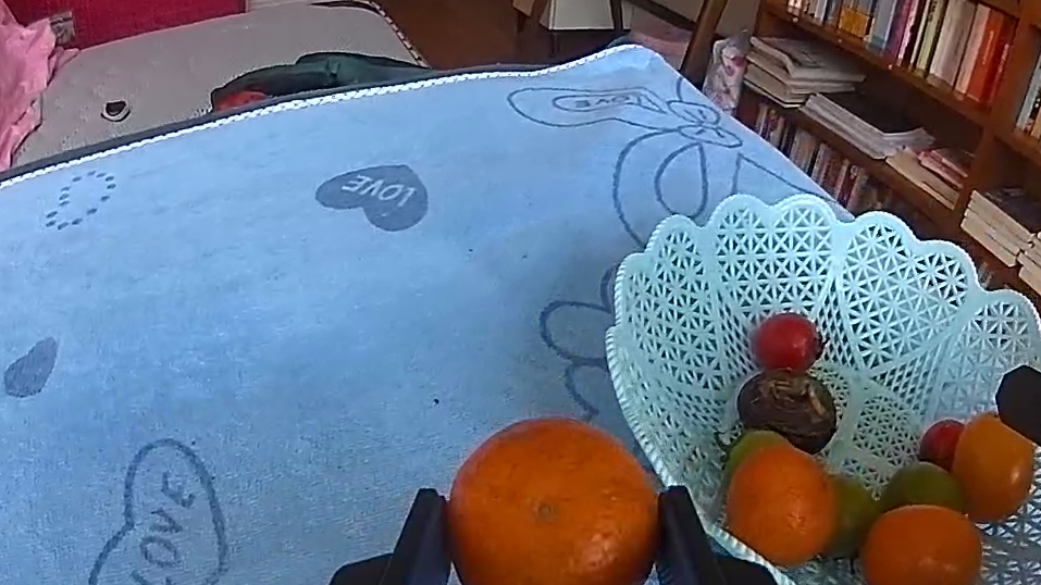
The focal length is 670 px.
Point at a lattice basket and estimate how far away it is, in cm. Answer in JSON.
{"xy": [876, 271], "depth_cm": 30.1}
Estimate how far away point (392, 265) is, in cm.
32.7
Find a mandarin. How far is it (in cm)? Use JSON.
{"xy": [552, 523], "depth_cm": 10.5}
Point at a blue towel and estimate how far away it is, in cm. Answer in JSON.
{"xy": [180, 325], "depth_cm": 28.1}
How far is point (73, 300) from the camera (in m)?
0.284
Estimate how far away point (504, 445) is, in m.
0.115
